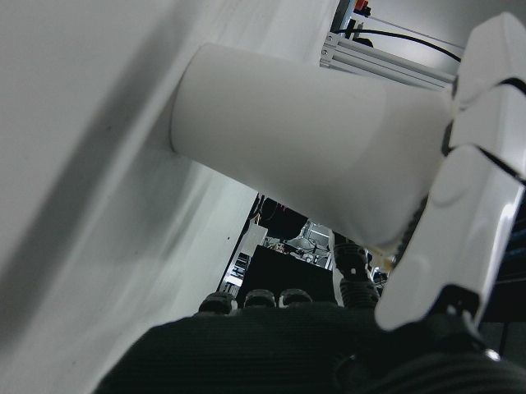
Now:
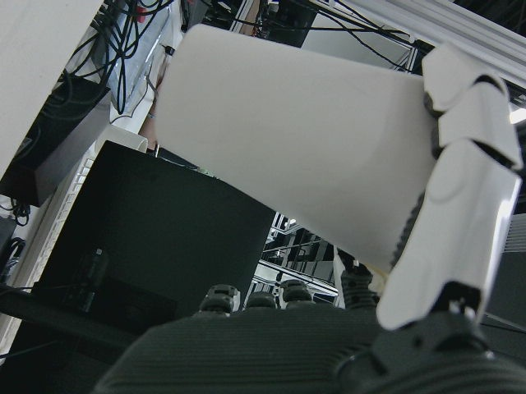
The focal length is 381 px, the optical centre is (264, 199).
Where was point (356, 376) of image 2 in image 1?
on the gripper
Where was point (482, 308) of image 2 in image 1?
on the gripper
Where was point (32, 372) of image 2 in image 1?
out of view
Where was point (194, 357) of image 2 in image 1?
on the gripper
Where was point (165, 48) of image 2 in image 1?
hidden
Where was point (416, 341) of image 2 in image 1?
on the gripper
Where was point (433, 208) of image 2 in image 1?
on the gripper
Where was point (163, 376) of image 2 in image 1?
on the gripper
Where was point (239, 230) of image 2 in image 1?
hidden
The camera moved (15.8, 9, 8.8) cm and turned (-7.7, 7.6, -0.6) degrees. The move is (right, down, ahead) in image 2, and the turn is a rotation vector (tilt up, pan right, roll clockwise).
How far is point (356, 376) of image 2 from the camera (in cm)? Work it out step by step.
Match in image 1: it moves with the camera, so can't triangulate
Depth ~ 7.1 cm
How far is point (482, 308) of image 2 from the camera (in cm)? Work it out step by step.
Match in image 1: it moves with the camera, so can't triangulate
Depth ~ 7.1 cm
